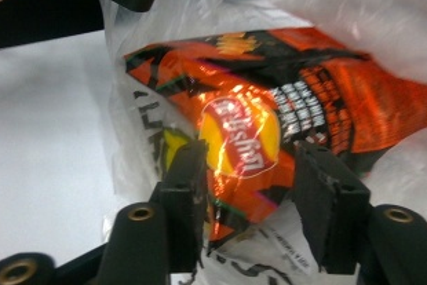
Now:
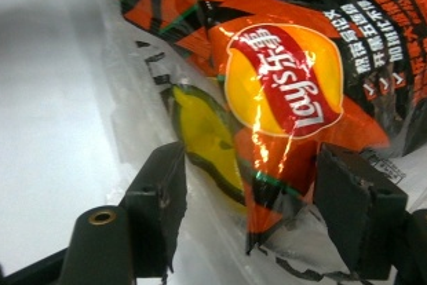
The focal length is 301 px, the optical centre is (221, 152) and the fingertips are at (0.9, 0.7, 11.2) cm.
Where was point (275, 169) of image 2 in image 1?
[229, 198]
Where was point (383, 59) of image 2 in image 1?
[309, 125]
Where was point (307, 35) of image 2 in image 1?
[256, 106]
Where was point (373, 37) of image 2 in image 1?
[303, 109]
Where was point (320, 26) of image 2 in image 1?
[266, 100]
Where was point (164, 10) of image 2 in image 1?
[160, 74]
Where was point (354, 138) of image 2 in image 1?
[286, 178]
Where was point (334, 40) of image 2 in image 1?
[274, 111]
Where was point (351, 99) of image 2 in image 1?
[285, 152]
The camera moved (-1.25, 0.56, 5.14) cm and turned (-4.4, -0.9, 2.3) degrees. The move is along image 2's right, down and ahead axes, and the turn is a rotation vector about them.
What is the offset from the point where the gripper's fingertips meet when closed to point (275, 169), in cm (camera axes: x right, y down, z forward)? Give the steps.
Match in image 1: (229, 198)
Lens distortion: small
Corrected for the turn = (229, 198) rotated by (4.4, 0.9, -2.3) degrees = (235, 174)
Shift in x = 235 − 275 = -40 px
Pixels from centre = 235 − 221 = 14 px
Depth = (focal length × move right − pixels from centre × move ahead) ÷ shift = (301 × (-1.25) − 14 × 5.14) ÷ (-40) = (-376.25 − 71.96) ÷ (-40) = -448.21 ÷ (-40) = 11.2 cm
Right of the camera = (x − centre x) × depth ÷ focal length = (275 − 221) × 11.2 ÷ 301 = 2.0 cm
Down from the camera = (y − centre y) × depth ÷ focal length = (169 − 152) × 11.2 ÷ 301 = 0.6 cm
Offset = (right, down, depth) − fingertips = (2.0, 0.6, 11.2) − (0.9, 0.7, 11.2) = (1.1, -0.1, 0.0) cm
Would the fingertips close on that exact spot? yes
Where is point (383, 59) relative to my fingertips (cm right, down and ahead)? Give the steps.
Match in image 1: (309, 125)
Lens distortion: small
Corrected for the turn = (309, 125) rotated by (4.4, 0.9, -2.3) degrees = (313, 98)
Shift in x = 313 − 383 = -70 px
Pixels from centre = 313 − 221 = 92 px
Depth = (focal length × move right − pixels from centre × move ahead) ÷ shift = (301 × (-1.25) − 92 × 5.14) ÷ (-70) = (-376.25 − 472.88) ÷ (-70) = -849.13 ÷ (-70) = 12.1 cm
Right of the camera = (x − centre x) × depth ÷ focal length = (383 − 221) × 12.1 ÷ 301 = 6.5 cm
Down from the camera = (y − centre y) × depth ÷ focal length = (59 − 152) × 12.1 ÷ 301 = -3.7 cm
Offset = (right, down, depth) − fingertips = (6.5, -3.7, 12.1) − (0.9, 0.7, 11.2) = (5.6, -4.4, 0.9) cm
Would the fingertips close on that exact spot? no
